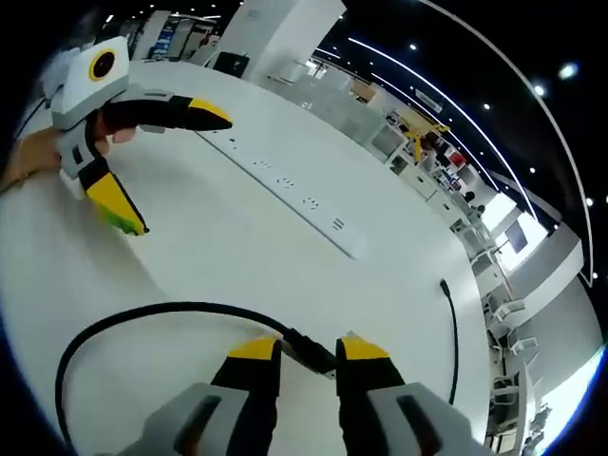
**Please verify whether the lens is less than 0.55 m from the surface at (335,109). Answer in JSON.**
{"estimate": false}

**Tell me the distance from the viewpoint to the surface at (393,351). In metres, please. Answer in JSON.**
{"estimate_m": 0.167}

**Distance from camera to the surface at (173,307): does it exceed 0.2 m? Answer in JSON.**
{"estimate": false}

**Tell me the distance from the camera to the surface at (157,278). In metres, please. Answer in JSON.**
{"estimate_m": 0.109}

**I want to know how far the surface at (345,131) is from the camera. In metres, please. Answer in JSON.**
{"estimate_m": 0.751}

